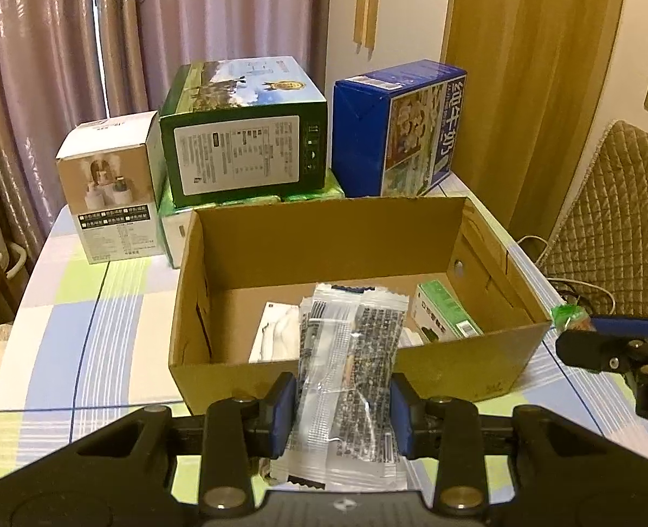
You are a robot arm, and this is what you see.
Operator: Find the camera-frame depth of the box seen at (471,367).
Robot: I'd estimate 34.8 centimetres.
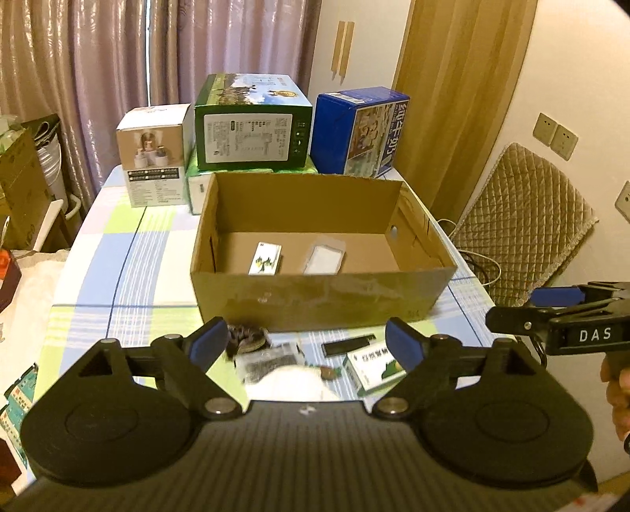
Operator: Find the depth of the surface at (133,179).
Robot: I'd estimate 50.2 centimetres.
